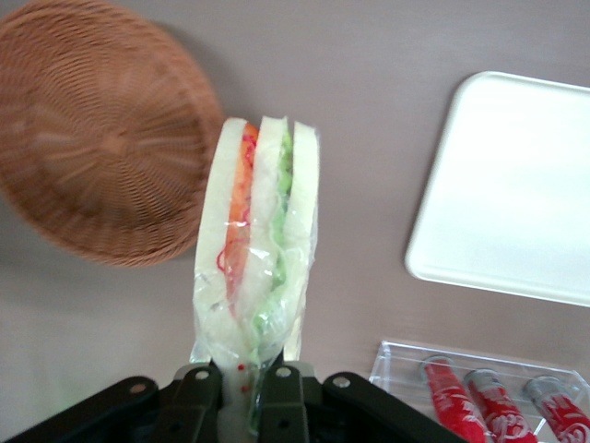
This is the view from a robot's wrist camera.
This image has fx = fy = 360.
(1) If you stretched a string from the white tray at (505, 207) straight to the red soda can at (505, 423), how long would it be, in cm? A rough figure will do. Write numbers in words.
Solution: twenty-eight centimetres
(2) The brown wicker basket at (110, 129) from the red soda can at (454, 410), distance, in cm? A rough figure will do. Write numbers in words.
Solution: fifty-six centimetres
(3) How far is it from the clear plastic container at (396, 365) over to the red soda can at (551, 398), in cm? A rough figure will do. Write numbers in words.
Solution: twenty-two centimetres
